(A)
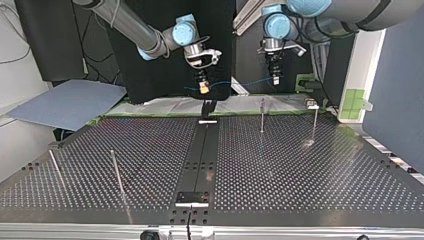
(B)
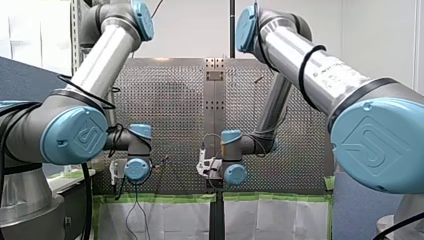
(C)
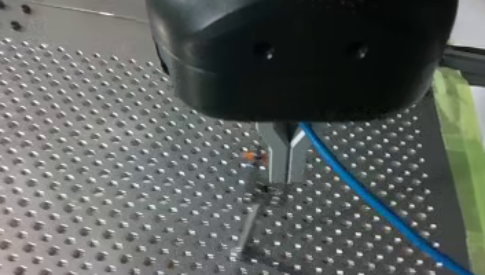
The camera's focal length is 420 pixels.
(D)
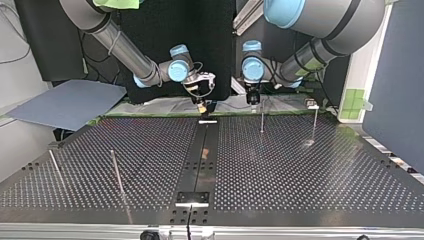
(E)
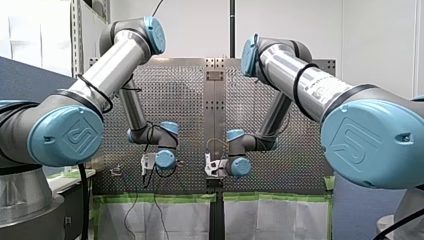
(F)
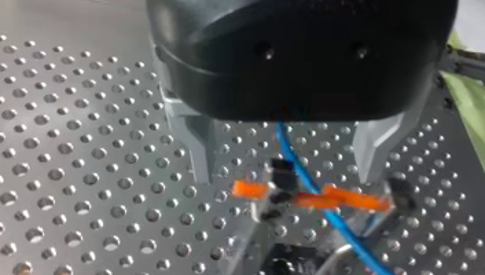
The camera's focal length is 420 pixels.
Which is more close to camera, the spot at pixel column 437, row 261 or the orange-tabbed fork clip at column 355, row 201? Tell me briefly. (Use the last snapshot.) The orange-tabbed fork clip at column 355, row 201, I think.
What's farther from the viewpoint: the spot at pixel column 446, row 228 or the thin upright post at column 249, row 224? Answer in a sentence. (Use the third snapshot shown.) The spot at pixel column 446, row 228 sits farther back.
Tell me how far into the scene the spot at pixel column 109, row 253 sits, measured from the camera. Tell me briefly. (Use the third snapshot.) Estimated at 14.2 inches.
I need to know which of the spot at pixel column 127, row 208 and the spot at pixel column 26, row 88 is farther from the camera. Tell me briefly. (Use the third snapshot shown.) Farther: the spot at pixel column 26, row 88
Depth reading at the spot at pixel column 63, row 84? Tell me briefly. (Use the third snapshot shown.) Roughly 18.1 inches.
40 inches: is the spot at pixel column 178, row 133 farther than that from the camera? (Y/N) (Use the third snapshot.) N
